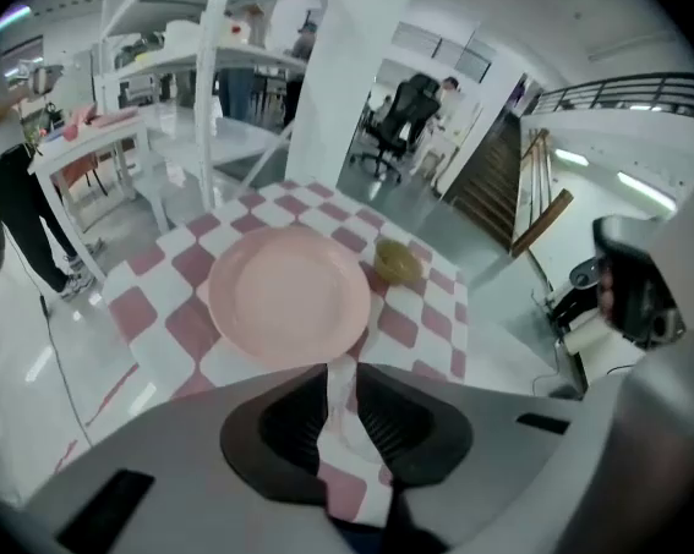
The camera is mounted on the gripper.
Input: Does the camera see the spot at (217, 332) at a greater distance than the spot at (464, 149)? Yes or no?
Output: No
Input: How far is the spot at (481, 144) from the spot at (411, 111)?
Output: My estimate is 3.4 feet.
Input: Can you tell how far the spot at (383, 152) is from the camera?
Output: Around 6.1 feet.
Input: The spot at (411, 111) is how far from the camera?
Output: 4.5 feet from the camera.
